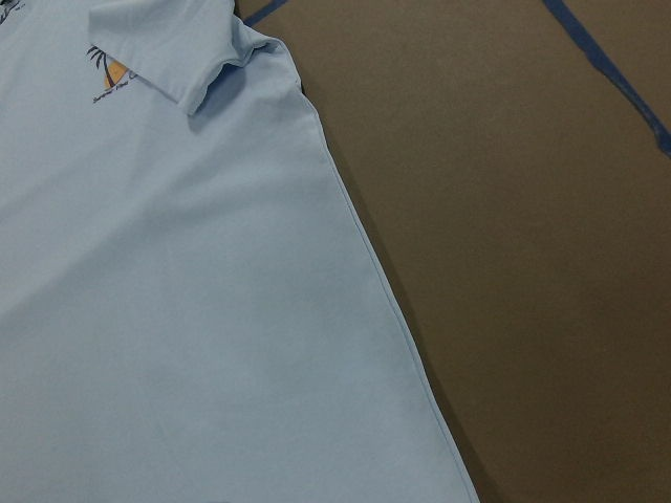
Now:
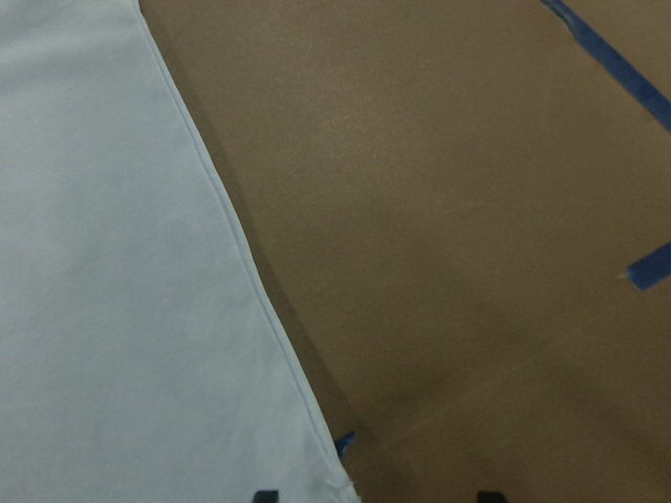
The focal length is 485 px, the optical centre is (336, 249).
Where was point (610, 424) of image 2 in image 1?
out of view
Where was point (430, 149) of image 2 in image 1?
[566, 301]
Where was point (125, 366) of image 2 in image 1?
[340, 443]
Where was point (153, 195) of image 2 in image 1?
[350, 315]
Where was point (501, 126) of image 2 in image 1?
[628, 288]
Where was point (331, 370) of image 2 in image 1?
[485, 468]
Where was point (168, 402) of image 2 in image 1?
[371, 473]
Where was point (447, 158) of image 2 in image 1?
[580, 312]
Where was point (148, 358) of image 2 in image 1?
[356, 440]
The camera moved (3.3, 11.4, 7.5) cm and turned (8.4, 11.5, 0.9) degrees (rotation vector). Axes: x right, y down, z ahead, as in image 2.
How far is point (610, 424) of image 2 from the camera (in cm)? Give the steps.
Match in image 1: out of view, so can't triangulate
Depth ≈ 16.4 cm
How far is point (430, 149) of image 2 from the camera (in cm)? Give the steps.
Match in image 1: (566, 301)
Lens distortion: small
With the camera's turn undone = (566, 301) rotated by (-8.4, -11.5, -0.9) degrees = (461, 366)
Parallax in y = 366 − 149 = 217 px
Pixels from centre = 366 − 249 = 117 px
Depth = (focal length × move down − pixels from centre × move ahead) / parallax = (485 × 11.4 − 117 × 7.5) / 217 = (5529 − 877.5) / 217 = 4651.5 / 217 = 21.4 cm
